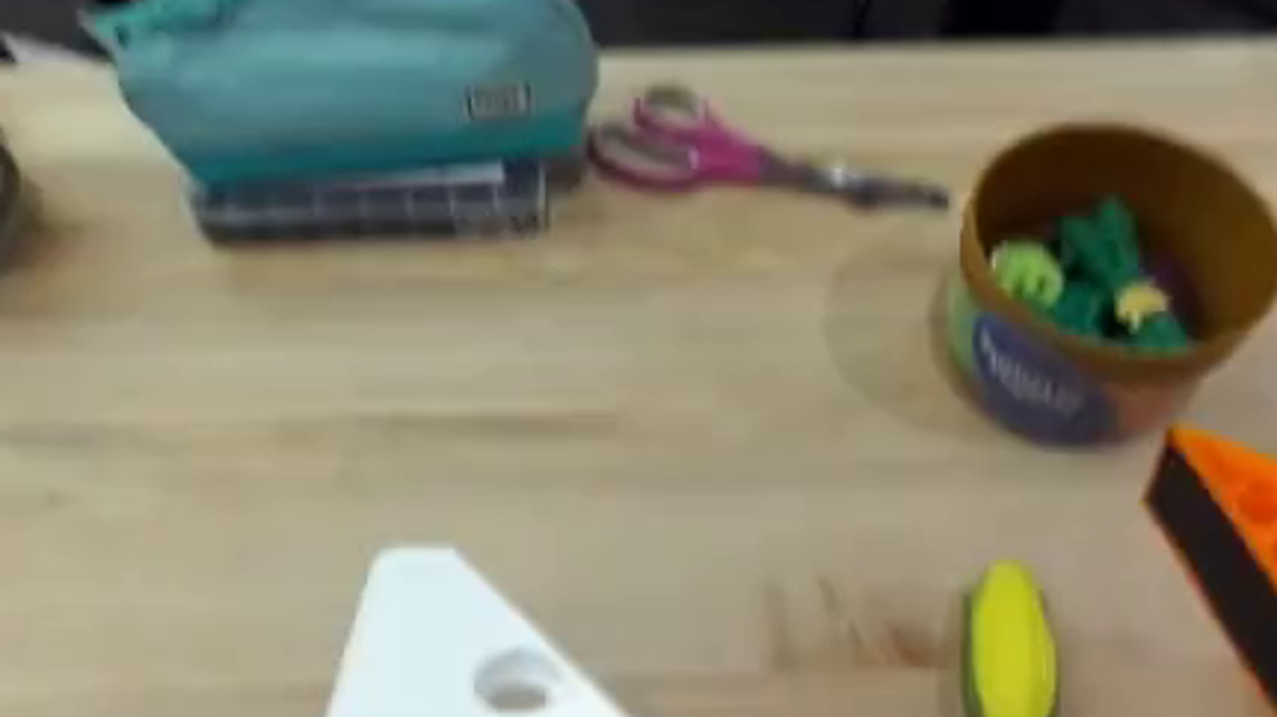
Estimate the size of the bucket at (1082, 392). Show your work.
Real span ≈ 15.9 cm
Edge pixels: (979, 401), (1206, 155)
Apparent span = √((1206 − 979)² + (401 − 155)²) = 335 px
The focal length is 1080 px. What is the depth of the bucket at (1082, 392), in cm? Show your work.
Distance = focal length × real span / apparent span = 1080 × 15.9 / 335 = 51.3 cm
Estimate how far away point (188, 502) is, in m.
0.528
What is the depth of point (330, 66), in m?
0.561
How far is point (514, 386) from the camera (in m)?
0.566
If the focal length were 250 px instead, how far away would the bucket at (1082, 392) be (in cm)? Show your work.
Distance = focal length × real span / apparent span = 250 × 15.9 / 335 = 11.9 cm
